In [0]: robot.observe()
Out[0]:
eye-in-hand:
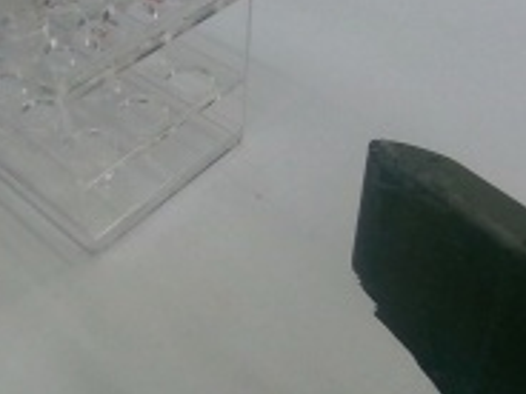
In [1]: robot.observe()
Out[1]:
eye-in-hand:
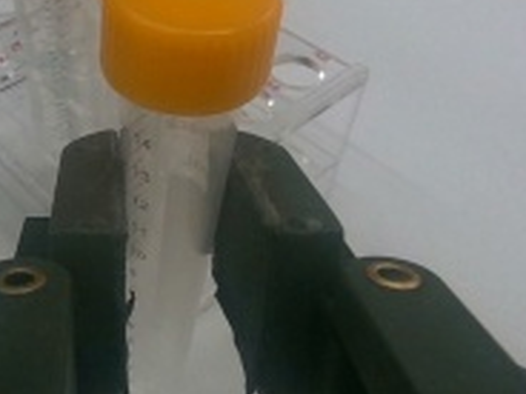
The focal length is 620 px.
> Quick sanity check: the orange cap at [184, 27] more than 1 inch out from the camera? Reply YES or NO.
YES
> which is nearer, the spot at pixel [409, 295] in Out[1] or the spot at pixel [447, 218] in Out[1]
The spot at pixel [409, 295] in Out[1]
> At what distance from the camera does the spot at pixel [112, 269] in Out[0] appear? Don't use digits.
Eight inches
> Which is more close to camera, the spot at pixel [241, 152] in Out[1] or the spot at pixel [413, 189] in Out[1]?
The spot at pixel [241, 152] in Out[1]
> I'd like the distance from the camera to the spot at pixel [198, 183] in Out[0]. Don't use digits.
Nine inches
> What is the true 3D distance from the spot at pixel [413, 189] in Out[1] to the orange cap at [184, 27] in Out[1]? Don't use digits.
Nine inches
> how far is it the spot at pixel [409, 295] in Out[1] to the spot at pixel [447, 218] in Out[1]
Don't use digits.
Eight inches
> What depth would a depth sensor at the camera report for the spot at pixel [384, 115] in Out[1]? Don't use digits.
Twelve inches
